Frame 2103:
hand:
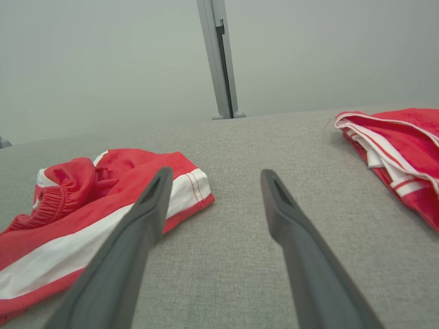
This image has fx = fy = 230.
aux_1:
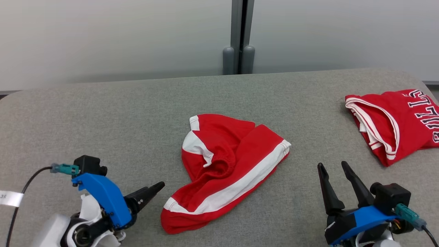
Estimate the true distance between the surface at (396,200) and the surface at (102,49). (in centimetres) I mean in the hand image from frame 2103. Measured point to point, the surface at (396,200) and the surface at (102,49) are 78.0 cm apart.
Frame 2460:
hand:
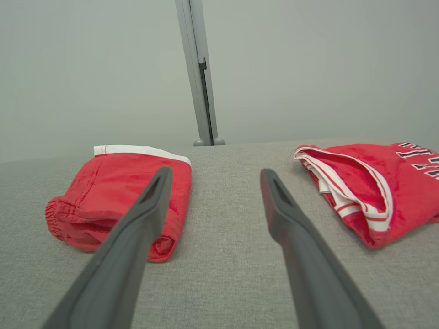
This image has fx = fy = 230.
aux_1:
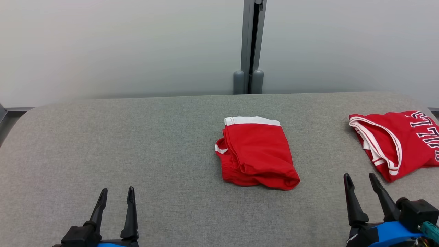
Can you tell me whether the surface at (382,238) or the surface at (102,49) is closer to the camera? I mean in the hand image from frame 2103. Depth-wise, of the surface at (382,238) and the surface at (102,49), the nearer is the surface at (382,238).
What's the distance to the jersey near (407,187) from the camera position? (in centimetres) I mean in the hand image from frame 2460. Relative to the camera, the jersey near (407,187) sits at a depth of 26.1 cm.
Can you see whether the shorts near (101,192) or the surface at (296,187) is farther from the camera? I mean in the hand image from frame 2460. Ranking the shorts near (101,192) and the surface at (296,187) by depth, the farther comes out as the surface at (296,187).
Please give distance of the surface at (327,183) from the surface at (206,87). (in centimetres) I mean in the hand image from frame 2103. The vector from the surface at (327,183) to the surface at (206,87) has a length of 52.8 cm.
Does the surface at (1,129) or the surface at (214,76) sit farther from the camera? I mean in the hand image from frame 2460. When the surface at (1,129) and the surface at (214,76) are compared by camera distance, the farther is the surface at (1,129).
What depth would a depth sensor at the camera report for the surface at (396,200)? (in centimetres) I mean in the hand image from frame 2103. Along the camera's viewing axis, the surface at (396,200) is 21.0 cm out.
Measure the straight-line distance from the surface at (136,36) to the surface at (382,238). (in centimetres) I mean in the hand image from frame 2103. The distance from the surface at (136,36) to the surface at (382,238) is 70.9 cm.
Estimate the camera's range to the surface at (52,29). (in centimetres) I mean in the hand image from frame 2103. Measured from the camera, the surface at (52,29) is 64.1 cm away.
